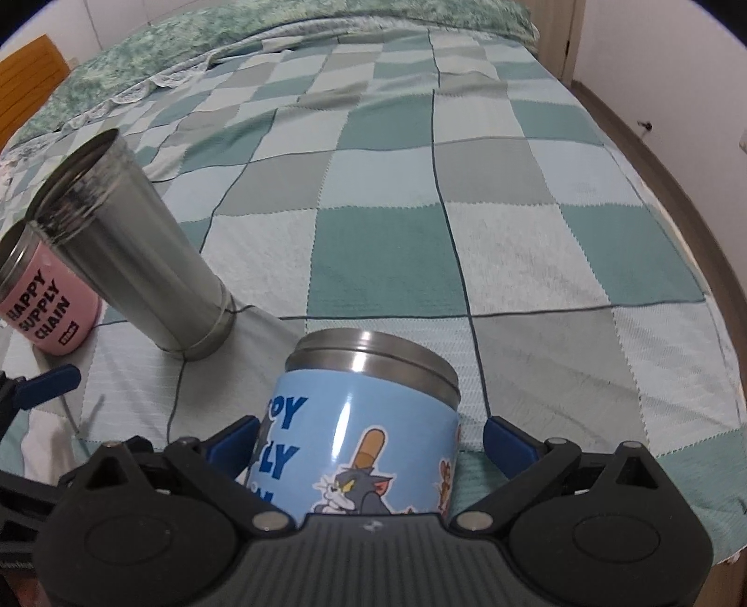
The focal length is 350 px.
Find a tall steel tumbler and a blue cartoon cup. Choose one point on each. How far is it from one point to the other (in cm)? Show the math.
Tall steel tumbler: pixel (97, 211), depth ≈ 10.4 cm
Blue cartoon cup: pixel (359, 433), depth ≈ 10.5 cm
Gap across the image ≈ 13.9 cm
Depth gap = 10.5 - 10.4 = 0.1 cm
Distance = √(gap across the image² + depth gap²) = √(13.9² + 0.1²) = 13.9 cm
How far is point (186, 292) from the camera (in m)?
0.174
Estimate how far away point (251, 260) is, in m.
0.245
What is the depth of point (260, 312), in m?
0.219
